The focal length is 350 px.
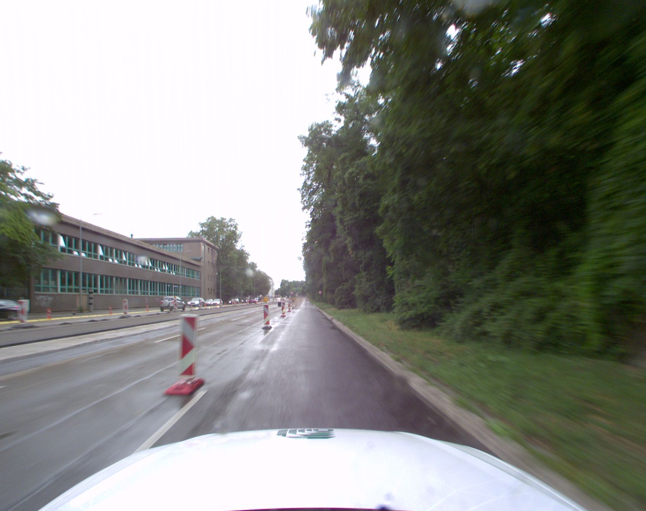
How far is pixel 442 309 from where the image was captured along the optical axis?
1329 centimetres

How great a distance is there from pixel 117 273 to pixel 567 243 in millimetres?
51632

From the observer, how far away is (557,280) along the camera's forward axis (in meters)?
8.53

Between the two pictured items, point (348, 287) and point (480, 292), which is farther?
point (348, 287)

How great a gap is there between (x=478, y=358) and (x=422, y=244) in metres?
5.79

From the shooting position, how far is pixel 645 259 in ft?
18.5

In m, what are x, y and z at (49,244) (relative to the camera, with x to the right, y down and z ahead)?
(-28.62, -1.03, 34.64)

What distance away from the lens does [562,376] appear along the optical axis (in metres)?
5.23

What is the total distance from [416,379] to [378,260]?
1651 cm

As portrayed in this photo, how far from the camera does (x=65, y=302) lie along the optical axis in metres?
36.0

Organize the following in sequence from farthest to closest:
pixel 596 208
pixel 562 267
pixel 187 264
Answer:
pixel 187 264, pixel 562 267, pixel 596 208

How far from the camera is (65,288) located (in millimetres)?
36442

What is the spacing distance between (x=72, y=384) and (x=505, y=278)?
1020 cm

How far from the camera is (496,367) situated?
616cm

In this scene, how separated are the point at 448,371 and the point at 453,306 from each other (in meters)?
8.10

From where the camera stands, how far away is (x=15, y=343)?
33.8 feet

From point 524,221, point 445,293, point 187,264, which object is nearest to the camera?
point 524,221

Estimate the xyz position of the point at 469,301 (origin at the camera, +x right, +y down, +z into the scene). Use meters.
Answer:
(4.45, 1.44, 10.90)

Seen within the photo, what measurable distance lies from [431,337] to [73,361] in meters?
10.1

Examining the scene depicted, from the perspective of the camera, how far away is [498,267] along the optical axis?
34.1 ft

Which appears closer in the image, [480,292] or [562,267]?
[562,267]

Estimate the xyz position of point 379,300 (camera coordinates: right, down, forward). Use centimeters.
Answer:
(379, 312, 2396)
